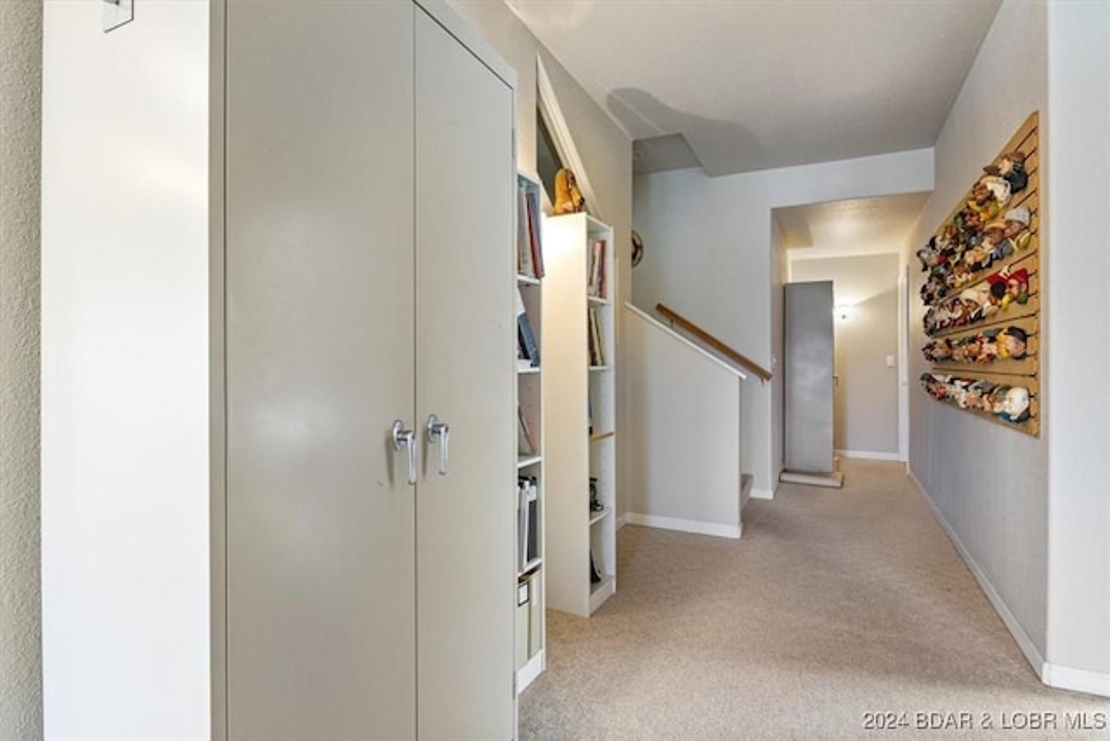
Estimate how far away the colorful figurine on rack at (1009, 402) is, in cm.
202.5
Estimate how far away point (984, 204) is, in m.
2.362
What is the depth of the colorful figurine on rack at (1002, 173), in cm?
202.3
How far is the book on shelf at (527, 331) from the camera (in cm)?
180.3
